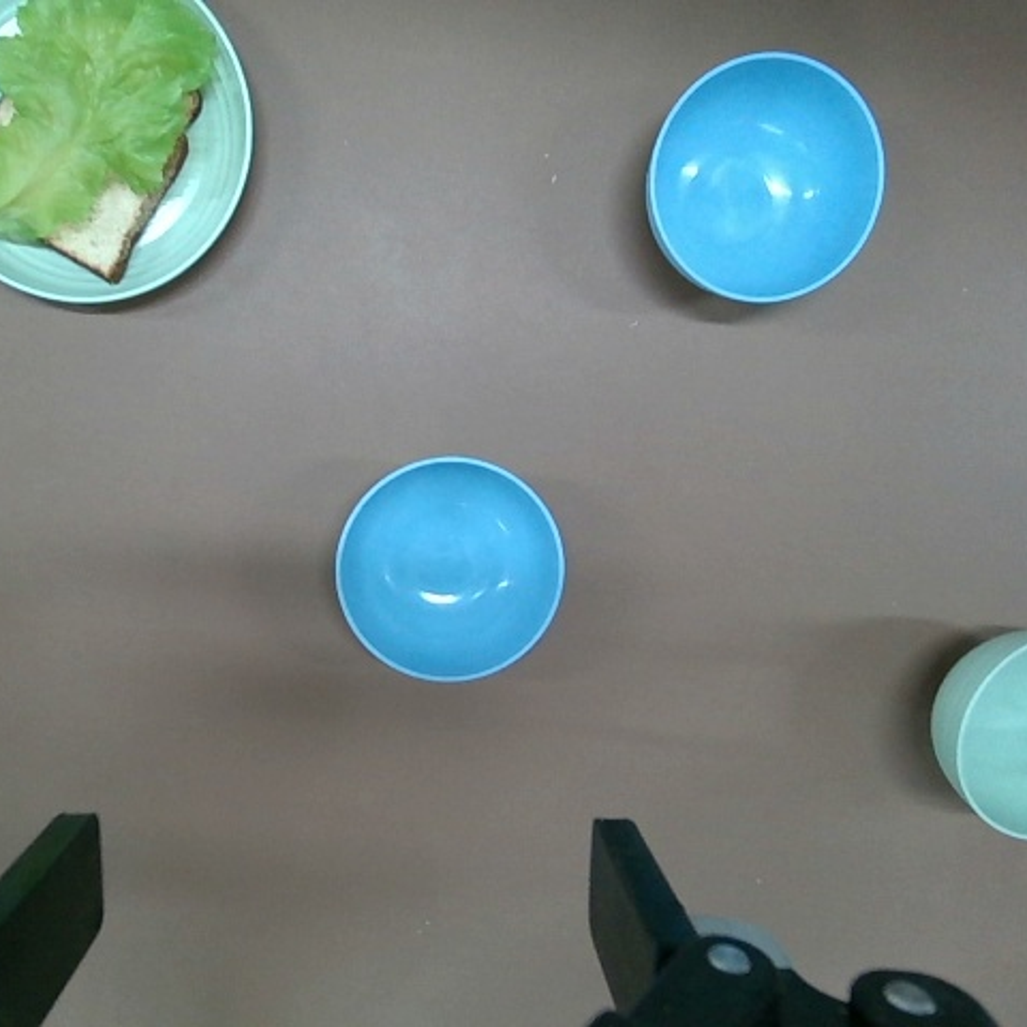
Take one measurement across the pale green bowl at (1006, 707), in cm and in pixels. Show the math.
Actual size ≈ 12.8 cm
Edge pixels: (1005, 636), (1005, 831)
Size in the image = 831 − 636 = 195 px
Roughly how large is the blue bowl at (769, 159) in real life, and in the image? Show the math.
Actual size ≈ 13.2 cm
Edge pixels: (657, 140), (876, 213)
Size in the image = √((876 − 657)² + (213 − 140)²) = 231 px
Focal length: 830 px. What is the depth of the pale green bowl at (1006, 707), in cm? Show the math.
Distance = focal length × actual size ÷ size in the image = 830 × 12.8 ÷ 195 = 54.5 cm
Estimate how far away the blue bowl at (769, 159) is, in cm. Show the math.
Distance = focal length × actual size ÷ size in the image = 830 × 13.2 ÷ 231 = 47.4 cm
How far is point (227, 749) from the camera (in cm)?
55.4
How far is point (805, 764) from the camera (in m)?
0.569
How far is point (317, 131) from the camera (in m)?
0.494
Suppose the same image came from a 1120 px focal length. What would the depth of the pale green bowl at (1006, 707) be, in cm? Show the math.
Distance = focal length × actual size ÷ size in the image = 1120 × 12.8 ÷ 195 = 73.5 cm
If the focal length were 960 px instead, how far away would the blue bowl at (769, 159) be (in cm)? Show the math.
Distance = focal length × actual size ÷ size in the image = 960 × 13.2 ÷ 231 = 54.9 cm
